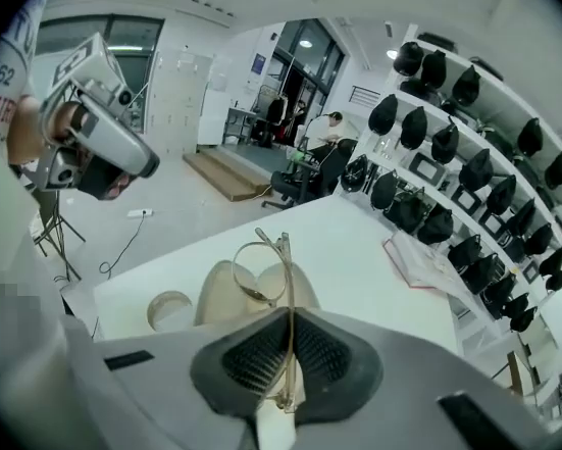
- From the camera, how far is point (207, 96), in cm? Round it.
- 198 cm
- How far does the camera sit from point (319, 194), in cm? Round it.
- 148 cm
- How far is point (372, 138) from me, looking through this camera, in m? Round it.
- 0.77 m
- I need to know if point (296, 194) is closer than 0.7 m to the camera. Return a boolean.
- False
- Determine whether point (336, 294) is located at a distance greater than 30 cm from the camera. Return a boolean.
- False
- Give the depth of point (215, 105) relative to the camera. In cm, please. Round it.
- 217 cm
